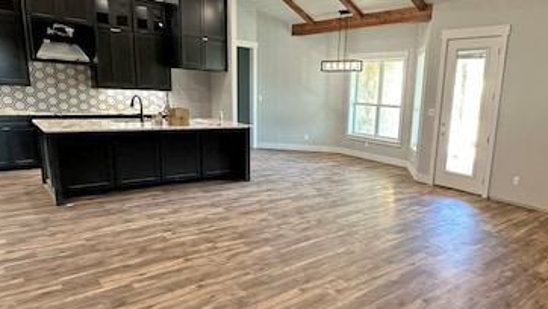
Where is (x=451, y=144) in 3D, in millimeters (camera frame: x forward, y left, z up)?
(5934, -2837, 163)

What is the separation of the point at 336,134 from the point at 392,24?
9.39 ft

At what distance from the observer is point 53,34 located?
23.1 ft

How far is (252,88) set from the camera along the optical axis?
31.0 ft

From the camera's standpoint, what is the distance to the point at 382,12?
7278mm

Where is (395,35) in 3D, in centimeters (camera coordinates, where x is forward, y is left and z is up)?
(786, -250, 240)

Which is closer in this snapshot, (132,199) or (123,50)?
(132,199)

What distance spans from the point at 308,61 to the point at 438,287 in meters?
7.36

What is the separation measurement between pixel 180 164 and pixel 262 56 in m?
4.08

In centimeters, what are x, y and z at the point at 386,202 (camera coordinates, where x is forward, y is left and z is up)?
(525, -156, -65)

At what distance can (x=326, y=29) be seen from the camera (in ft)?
28.4

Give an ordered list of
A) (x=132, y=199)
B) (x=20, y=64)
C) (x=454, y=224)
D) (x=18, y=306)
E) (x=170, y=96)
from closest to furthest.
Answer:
1. (x=18, y=306)
2. (x=454, y=224)
3. (x=132, y=199)
4. (x=20, y=64)
5. (x=170, y=96)

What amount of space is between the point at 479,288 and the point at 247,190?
372cm

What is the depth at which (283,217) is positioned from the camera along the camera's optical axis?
4.63 meters

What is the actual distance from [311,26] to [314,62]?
862 mm

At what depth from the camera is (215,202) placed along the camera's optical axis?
5.32m

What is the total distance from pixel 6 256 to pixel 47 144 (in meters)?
1.87

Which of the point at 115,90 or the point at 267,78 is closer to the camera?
the point at 115,90

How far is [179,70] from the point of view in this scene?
8.46m

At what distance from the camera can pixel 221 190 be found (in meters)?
5.94

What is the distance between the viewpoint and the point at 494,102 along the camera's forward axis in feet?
17.1

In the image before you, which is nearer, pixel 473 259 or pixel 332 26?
pixel 473 259

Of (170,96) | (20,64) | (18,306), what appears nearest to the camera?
(18,306)
